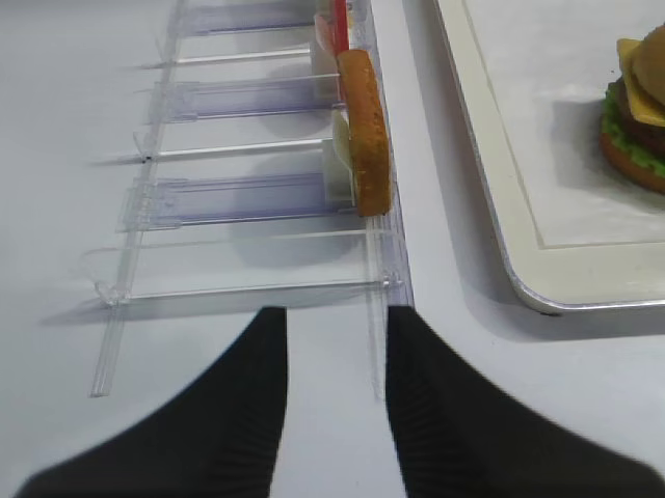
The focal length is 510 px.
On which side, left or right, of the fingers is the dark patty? right
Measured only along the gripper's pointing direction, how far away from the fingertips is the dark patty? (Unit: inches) around 9.6 inches
